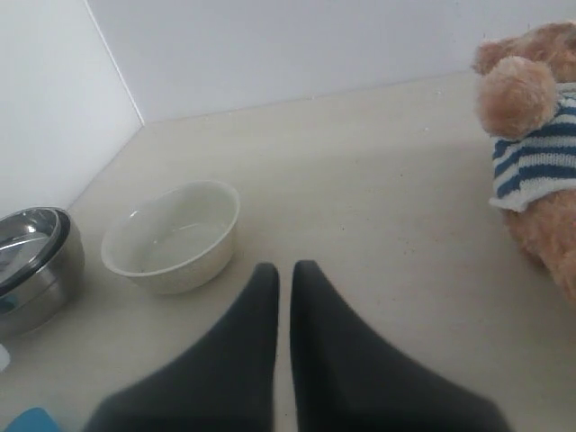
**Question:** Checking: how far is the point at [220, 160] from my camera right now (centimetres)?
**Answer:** approx. 60.5 cm

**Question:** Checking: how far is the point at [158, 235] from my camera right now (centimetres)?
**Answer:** approx. 45.0 cm

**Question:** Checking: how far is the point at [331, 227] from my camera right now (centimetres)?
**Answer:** approx. 42.8 cm

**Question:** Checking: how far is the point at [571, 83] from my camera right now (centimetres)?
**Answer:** approx. 32.0 cm

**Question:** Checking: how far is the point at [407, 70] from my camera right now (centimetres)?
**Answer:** approx. 66.7 cm

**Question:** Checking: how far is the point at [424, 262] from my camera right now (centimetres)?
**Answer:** approx. 36.1 cm

